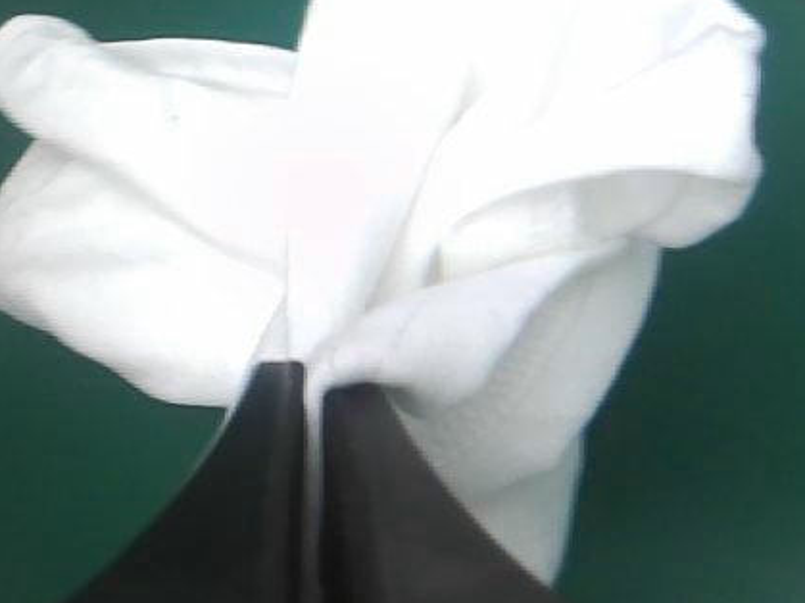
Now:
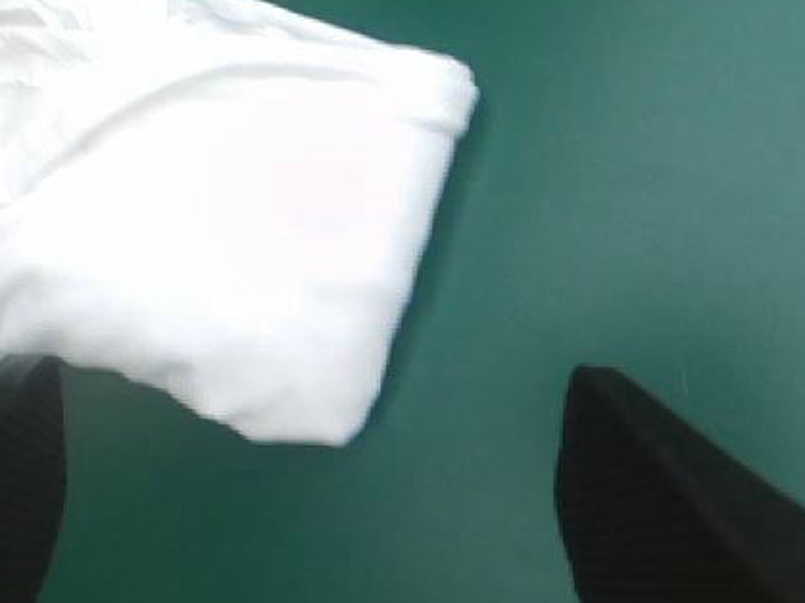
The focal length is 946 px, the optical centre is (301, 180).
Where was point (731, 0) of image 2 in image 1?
out of view
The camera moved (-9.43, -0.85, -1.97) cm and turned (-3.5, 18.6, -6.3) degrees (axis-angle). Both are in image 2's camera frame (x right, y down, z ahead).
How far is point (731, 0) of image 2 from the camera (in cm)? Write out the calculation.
Match in image 1: out of view, so can't triangulate
Depth by eye ≈ 29.0 cm
